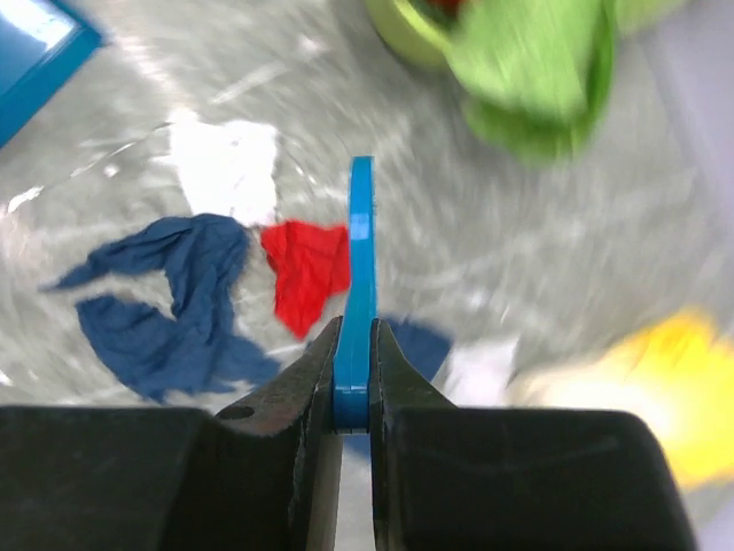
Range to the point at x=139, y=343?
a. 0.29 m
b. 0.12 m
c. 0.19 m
a
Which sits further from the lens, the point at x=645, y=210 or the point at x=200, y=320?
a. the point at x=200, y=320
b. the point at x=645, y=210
b
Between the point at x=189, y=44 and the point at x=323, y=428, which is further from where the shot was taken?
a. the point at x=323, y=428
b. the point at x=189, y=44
b
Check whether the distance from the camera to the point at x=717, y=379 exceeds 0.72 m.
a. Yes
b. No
b
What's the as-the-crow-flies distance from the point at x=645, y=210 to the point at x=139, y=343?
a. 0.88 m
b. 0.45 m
b
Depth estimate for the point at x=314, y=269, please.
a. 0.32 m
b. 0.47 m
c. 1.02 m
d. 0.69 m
a
